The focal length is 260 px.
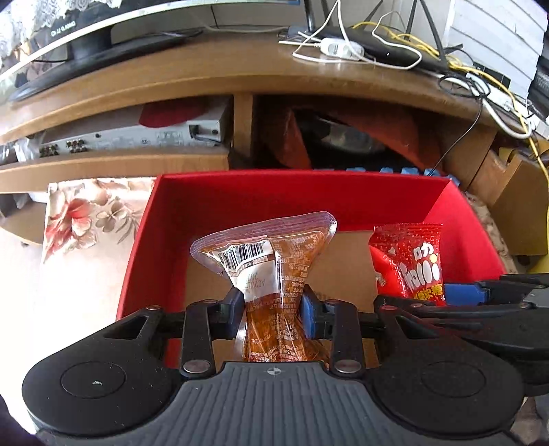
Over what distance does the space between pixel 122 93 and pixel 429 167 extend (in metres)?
0.427

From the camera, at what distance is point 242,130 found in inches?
10.80

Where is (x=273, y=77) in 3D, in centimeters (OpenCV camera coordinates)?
(0.0, -13.9, 20.1)

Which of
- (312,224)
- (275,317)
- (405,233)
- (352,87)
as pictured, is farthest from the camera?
(352,87)

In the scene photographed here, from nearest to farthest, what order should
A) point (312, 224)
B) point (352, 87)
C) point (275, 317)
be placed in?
point (275, 317) < point (312, 224) < point (352, 87)

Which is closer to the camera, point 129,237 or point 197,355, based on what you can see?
point 197,355

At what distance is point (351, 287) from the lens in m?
0.211

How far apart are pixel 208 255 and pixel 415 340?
0.362 feet

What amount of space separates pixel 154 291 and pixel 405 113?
42.4 cm

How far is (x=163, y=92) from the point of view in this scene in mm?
193

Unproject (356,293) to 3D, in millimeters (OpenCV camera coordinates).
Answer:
(70, 53, 207)

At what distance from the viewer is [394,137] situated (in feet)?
1.059

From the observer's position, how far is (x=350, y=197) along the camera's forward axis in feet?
0.724

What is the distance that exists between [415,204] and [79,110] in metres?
0.364

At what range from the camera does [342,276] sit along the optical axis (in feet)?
0.716

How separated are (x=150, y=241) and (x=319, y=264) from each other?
142mm

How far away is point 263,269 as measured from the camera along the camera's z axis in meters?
0.128

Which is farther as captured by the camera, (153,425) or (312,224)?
(312,224)

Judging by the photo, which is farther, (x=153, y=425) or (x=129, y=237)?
(x=129, y=237)

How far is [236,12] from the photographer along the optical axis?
44.1cm

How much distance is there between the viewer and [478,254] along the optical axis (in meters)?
0.177

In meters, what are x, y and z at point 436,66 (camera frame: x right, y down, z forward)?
(0.265, -0.269, 0.289)

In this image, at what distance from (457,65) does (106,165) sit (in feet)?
1.938
